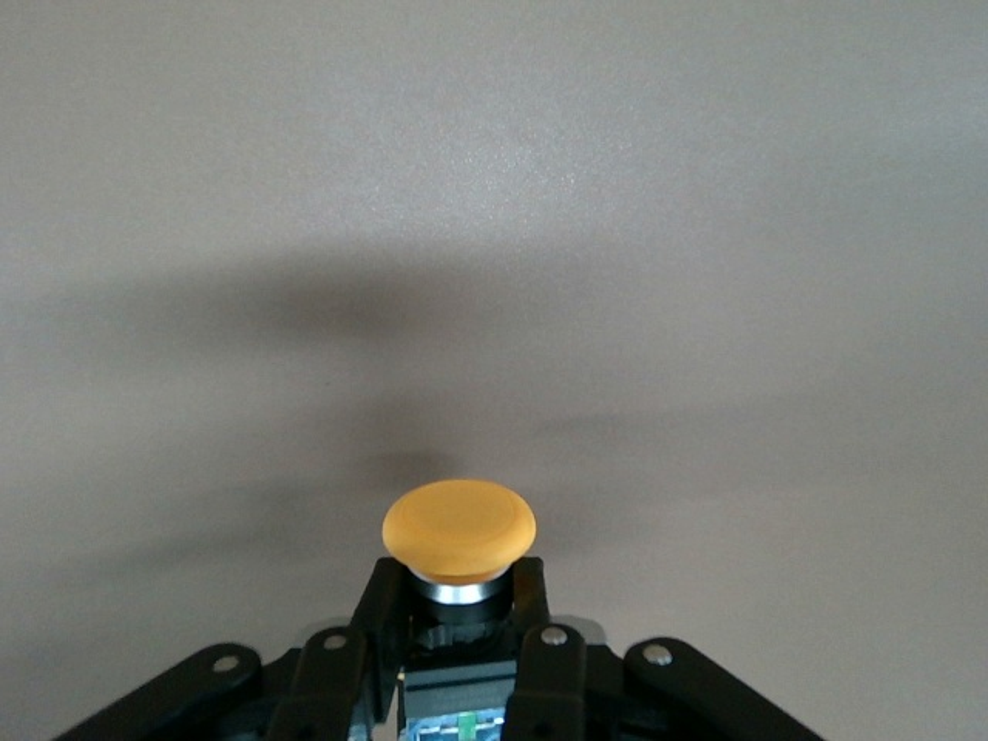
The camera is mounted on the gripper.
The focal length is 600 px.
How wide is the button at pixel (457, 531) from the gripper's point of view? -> 3.8 centimeters.
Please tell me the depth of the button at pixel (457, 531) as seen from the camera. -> 15.0 centimeters.
